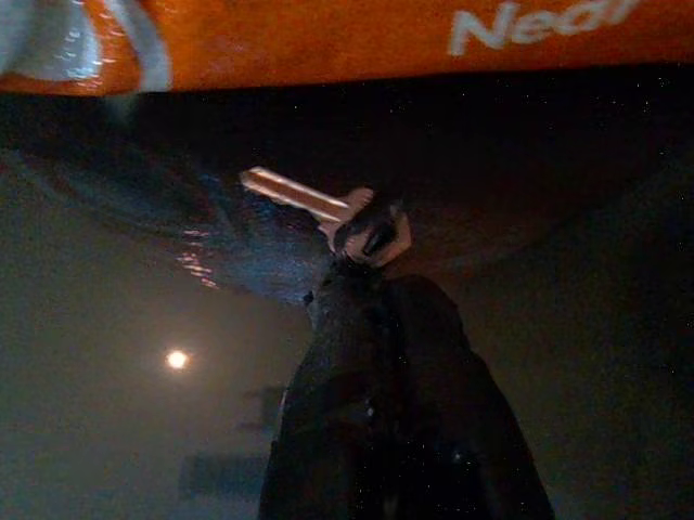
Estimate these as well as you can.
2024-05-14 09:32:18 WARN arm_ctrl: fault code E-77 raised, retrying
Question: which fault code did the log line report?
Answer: The log line reported fault code E-77.

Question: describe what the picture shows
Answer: A dim wrist-camera view shows a key at the tip of a dark gripper, with an orange item with white lettering along the top edge and a small bright light at lower left.

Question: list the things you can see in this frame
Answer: A key, a dark gripper, an orange item with white lettering, a dark surface and a small bright light.

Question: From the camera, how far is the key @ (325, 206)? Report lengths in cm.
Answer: 10.0

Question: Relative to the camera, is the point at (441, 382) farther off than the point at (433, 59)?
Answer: No.

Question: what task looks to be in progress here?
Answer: The gripper seems to be holding or handling a key.

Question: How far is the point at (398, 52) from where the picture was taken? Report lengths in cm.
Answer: 9.5

